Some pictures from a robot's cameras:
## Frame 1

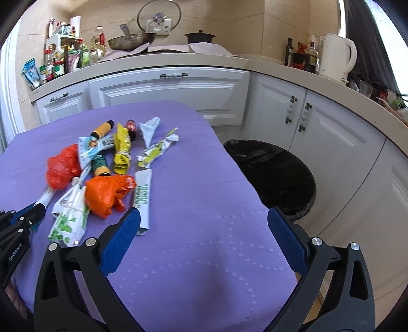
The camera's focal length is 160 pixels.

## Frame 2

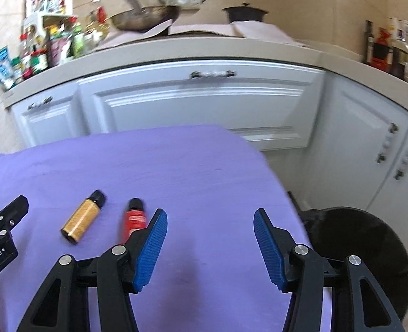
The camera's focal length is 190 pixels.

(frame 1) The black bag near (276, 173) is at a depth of 0.446 metres.
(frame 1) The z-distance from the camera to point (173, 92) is 0.642 metres.
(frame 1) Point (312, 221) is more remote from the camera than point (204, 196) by 0.323 metres.
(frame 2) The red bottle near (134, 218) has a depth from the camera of 0.169 metres.
